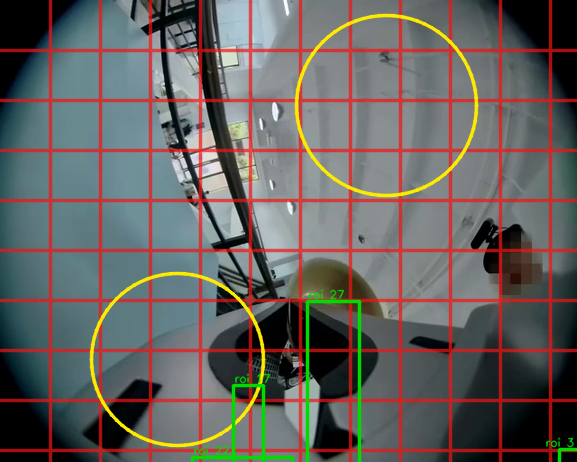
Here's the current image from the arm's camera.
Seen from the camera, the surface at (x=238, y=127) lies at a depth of 593 centimetres.
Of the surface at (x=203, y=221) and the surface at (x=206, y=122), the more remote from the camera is the surface at (x=206, y=122).
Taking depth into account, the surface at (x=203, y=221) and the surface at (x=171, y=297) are 228 centimetres apart.
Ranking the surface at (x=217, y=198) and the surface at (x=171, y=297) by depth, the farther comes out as the surface at (x=217, y=198).
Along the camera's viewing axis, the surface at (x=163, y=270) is 31 centimetres out.
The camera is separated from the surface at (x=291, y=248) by 534 centimetres.
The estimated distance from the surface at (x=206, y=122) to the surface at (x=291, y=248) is 763 centimetres.
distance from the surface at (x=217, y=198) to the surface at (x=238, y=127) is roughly 399 centimetres
